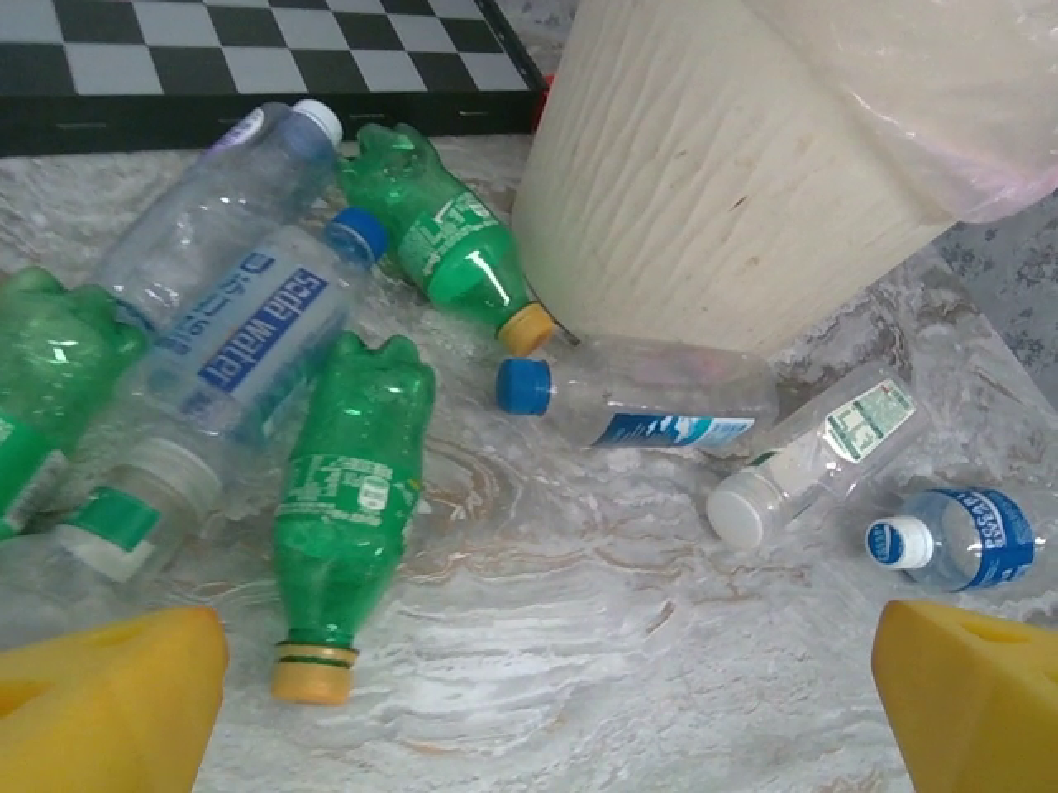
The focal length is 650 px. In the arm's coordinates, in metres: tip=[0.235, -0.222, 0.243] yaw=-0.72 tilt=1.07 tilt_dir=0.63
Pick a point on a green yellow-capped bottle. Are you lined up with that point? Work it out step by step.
Green yellow-capped bottle: pixel (347, 488)
Spot straight below the gripper: (354, 758)
Gap right in the picture ≈ -0.023 m
Gap up in the picture ≈ 0.092 m
Picture right, in the arm's axes = (cos(yaw), sin(yaw)) = (cos(-0.72), sin(-0.72)) = (0.752, -0.659)
Picture up, in the arm's axes = (-sin(yaw), cos(yaw)) = (0.659, 0.752)
Move = gap right × picture right + gap up × picture up = -0.023 × (0.752, -0.659) + 0.092 × (0.659, 0.752) = (0.043, 0.084) m
New position = tip + move = (0.235, -0.222) + (0.043, 0.084) = (0.278, -0.138) m
Length of the move = √(0.043² + 0.084²) = 0.094 m
Lined up (within 0.02 m)? 0.094 ≥ 0.02, so no
